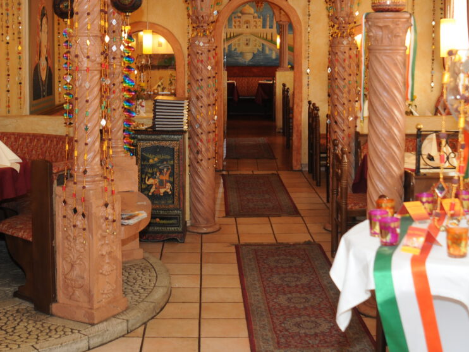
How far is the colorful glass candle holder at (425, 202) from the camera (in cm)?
240.2
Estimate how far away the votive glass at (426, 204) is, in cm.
240.2
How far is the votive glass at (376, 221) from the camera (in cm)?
214.7
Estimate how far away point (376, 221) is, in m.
2.120
